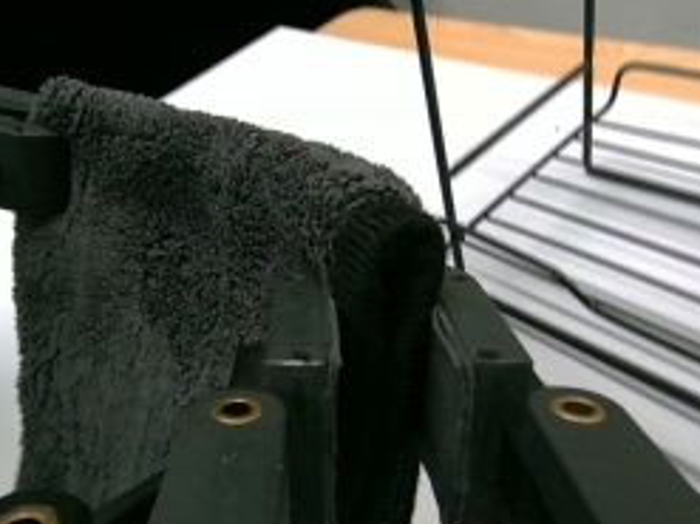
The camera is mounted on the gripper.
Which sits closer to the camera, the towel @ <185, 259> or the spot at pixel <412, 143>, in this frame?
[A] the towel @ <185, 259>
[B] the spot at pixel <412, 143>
A
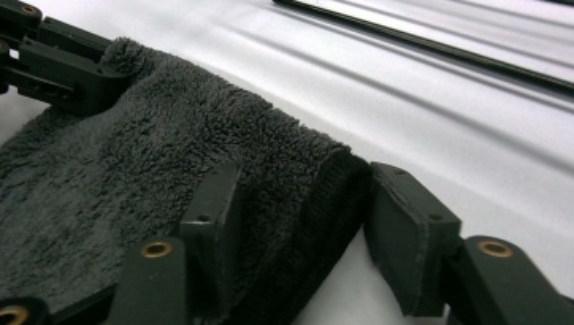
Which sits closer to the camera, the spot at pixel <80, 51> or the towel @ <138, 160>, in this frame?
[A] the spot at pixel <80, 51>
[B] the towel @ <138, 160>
B
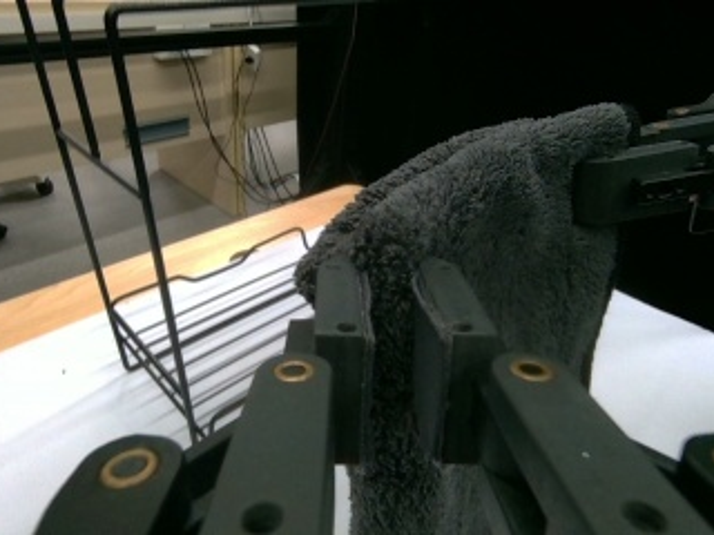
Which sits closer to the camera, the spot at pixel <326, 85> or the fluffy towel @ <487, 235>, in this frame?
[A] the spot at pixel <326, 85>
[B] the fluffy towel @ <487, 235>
B
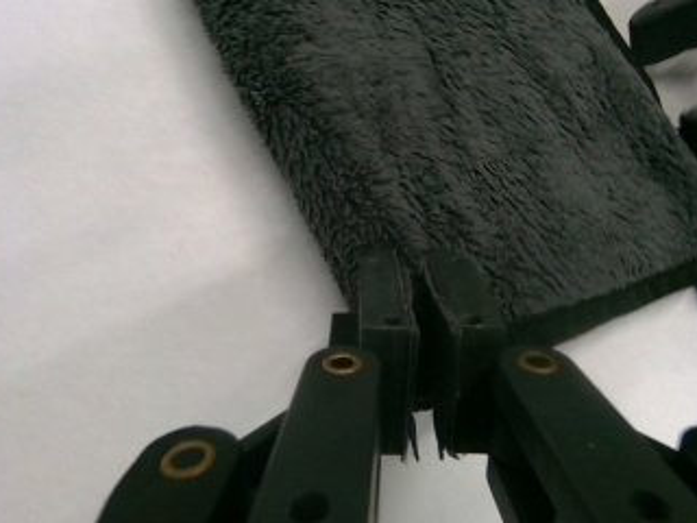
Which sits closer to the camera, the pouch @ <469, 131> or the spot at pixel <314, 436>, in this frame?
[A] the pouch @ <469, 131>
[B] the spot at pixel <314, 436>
B
